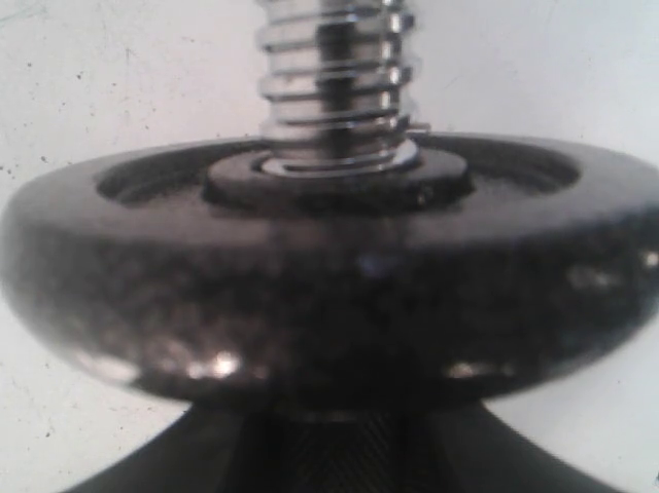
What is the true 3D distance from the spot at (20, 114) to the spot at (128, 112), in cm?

The real-world distance between the spot at (20, 114) and the spot at (128, 112) is approximately 2.4 cm.

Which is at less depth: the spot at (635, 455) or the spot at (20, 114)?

Of the spot at (635, 455) and the spot at (20, 114), the lower depth value goes to the spot at (20, 114).

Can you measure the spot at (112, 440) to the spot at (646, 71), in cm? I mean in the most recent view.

The direct distance between the spot at (112, 440) and the spot at (646, 71) works out to 19.8 cm.

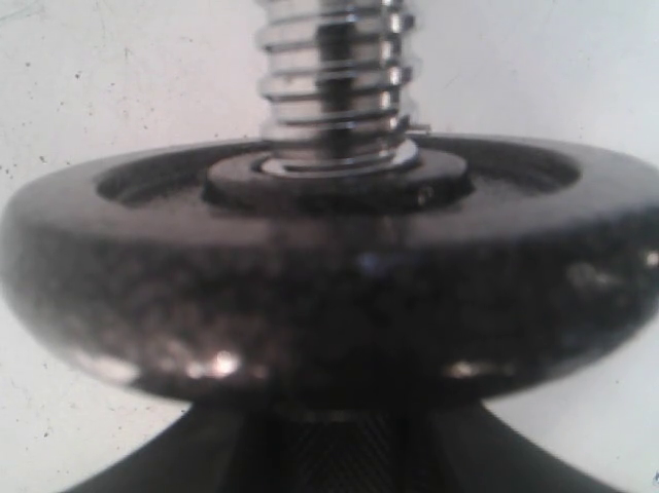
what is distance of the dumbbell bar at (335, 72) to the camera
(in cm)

The camera is separated from the dumbbell bar at (335, 72) by 10.2 cm.

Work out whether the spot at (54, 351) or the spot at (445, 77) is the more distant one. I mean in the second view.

Of the spot at (54, 351) and the spot at (445, 77), the one sitting further away is the spot at (445, 77).

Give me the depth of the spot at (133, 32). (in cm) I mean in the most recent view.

The spot at (133, 32) is at a depth of 12.6 cm.

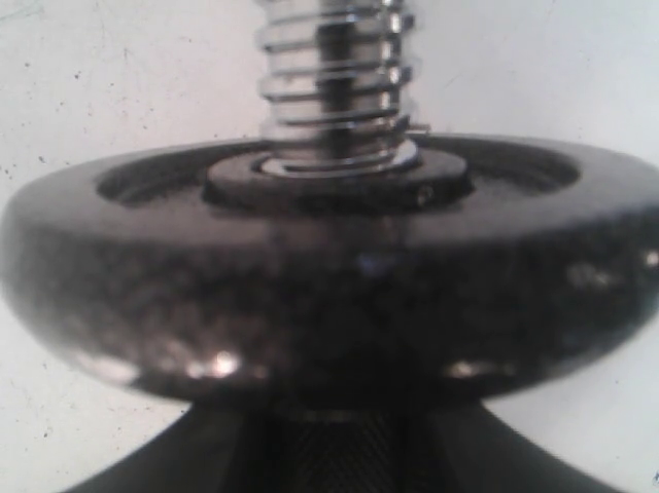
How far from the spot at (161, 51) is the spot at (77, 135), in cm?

Measured in 3D, the distance from the spot at (77, 135) to the spot at (161, 51) is 3.0 cm.

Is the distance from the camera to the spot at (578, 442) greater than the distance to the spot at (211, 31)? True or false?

True.

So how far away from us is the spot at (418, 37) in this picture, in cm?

The spot at (418, 37) has a depth from the camera of 14.9 cm.

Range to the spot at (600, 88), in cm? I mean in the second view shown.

The estimated depth of the spot at (600, 88) from the camera is 16.5 cm.

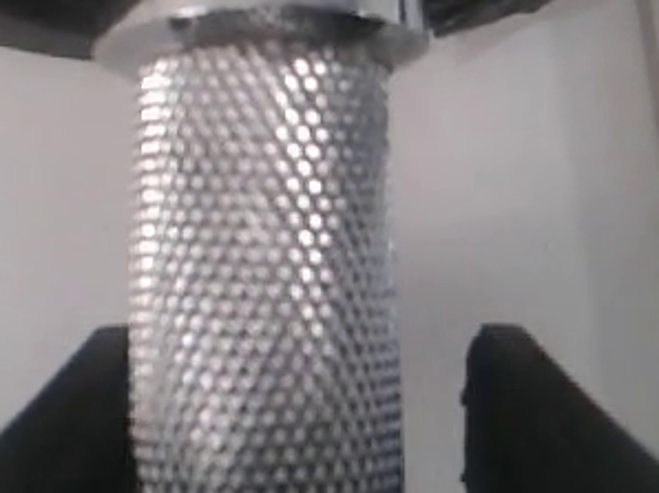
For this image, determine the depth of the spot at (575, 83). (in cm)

The camera is separated from the spot at (575, 83) by 19.7 cm.

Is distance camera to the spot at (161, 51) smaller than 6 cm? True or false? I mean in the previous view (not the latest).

False.

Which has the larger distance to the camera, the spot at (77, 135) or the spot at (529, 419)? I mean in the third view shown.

For the spot at (77, 135) versus the spot at (529, 419), the deeper object is the spot at (529, 419).

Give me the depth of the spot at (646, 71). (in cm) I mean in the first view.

The depth of the spot at (646, 71) is 16.8 cm.

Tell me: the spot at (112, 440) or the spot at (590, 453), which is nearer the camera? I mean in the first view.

Between the spot at (112, 440) and the spot at (590, 453), the one more in the foreground is the spot at (112, 440).

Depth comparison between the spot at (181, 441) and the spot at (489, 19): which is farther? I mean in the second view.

Between the spot at (181, 441) and the spot at (489, 19), the greater distance from the camera belongs to the spot at (489, 19).

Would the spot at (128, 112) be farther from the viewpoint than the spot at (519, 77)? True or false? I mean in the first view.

False.

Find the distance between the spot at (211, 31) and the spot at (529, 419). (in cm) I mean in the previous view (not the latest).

The vector from the spot at (211, 31) to the spot at (529, 419) has a length of 17.0 cm.

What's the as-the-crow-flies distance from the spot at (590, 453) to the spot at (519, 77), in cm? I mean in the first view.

Between the spot at (590, 453) and the spot at (519, 77), the distance is 14.5 cm.

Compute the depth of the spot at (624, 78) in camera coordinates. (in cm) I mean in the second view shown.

Relative to the camera, the spot at (624, 78) sits at a depth of 16.7 cm.

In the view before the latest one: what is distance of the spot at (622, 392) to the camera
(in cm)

The z-distance from the camera to the spot at (622, 392) is 19.6 cm.

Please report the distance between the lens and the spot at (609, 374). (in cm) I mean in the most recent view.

From where the picture was taken, the spot at (609, 374) is about 19.0 cm away.

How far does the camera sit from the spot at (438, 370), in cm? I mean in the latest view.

The estimated depth of the spot at (438, 370) from the camera is 17.9 cm.

